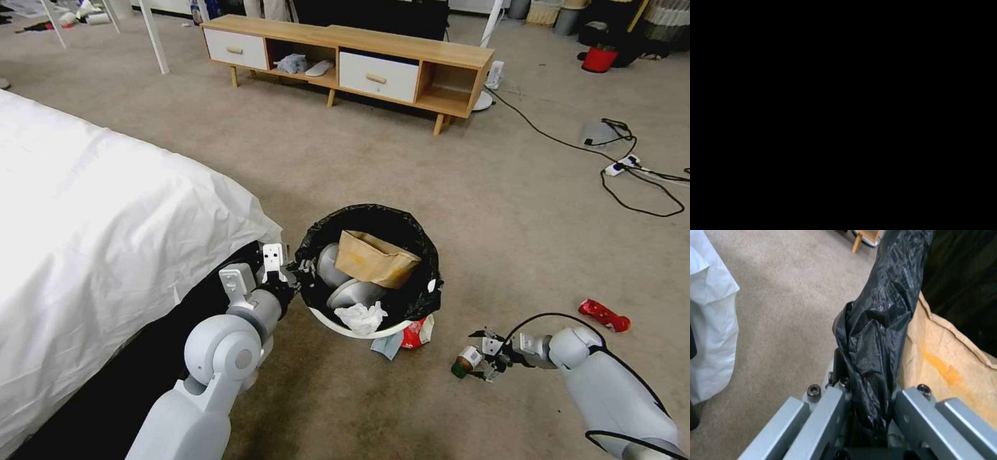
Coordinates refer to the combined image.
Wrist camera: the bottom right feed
Operator: Depth-wise, which is further back, the spot at pixel <694, 382> or the spot at pixel <749, 428>? Tell me briefly.
Robot: The spot at pixel <749, 428> is the farther one.
Operator: Which is the more distant of the spot at pixel <780, 373> and the spot at pixel <776, 259>? Tell me briefly.
Robot: The spot at pixel <776, 259>.
Operator: Checking: how far is the spot at pixel <722, 444> from my camera right now? Tell me briefly.
Robot: That's 0.377 m.
Operator: How far from the camera would you say the spot at pixel <800, 348> is? Tell me briefly.
Robot: It's about 0.620 m away.
Operator: What's the z-distance of the spot at pixel <700, 242> from the camera? Tell me briefly.
Robot: Close to 0.205 m.
Operator: How far is the spot at pixel <700, 242> located from the spot at pixel <776, 259>? Tell me briefly.
Robot: roughly 0.718 m
